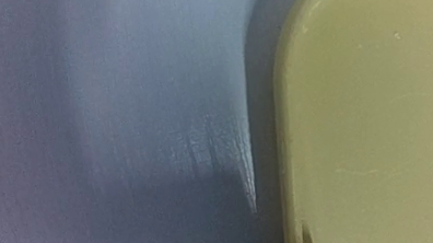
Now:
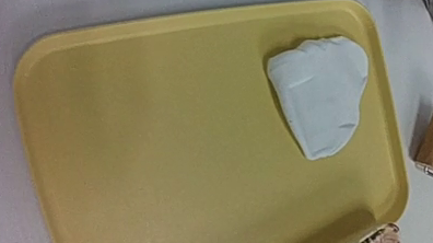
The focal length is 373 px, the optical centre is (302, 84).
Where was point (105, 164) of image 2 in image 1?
out of view
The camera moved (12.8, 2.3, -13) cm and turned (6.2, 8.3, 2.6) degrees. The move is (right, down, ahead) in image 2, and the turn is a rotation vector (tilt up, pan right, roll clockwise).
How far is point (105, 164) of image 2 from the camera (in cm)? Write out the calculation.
Same point in image 1: out of view, so can't triangulate
Estimated depth ≈ 22.0 cm
